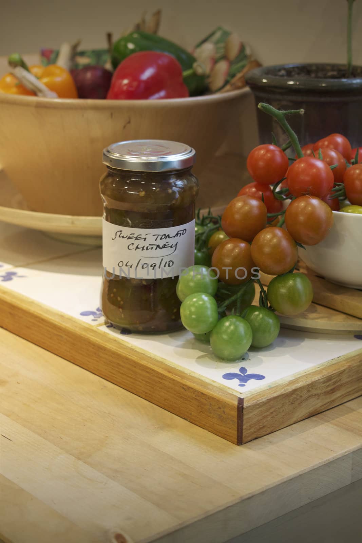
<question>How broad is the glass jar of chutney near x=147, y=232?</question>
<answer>The glass jar of chutney near x=147, y=232 measures 2.6 inches across.</answer>
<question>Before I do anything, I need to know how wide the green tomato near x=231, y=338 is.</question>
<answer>The true width of the green tomato near x=231, y=338 is 1.1 inches.</answer>
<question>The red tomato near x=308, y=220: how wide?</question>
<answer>To grasp the red tomato near x=308, y=220, the gripper must open about 1.3 inches.</answer>
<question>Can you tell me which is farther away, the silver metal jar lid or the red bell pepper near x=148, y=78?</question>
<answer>Depth comparison of the silver metal jar lid and the red bell pepper near x=148, y=78: the farther is the red bell pepper.</answer>
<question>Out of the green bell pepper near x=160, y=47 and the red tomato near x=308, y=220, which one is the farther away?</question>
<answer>In terms of distance to the camera, between the green bell pepper near x=160, y=47 and the red tomato near x=308, y=220 the larger belongs to the green bell pepper.</answer>
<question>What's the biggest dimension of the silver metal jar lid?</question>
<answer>The length of the silver metal jar lid is about 2.6 inches.</answer>
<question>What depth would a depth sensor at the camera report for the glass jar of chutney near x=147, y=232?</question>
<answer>The camera sees the glass jar of chutney near x=147, y=232 at a depth of 28.3 inches.</answer>
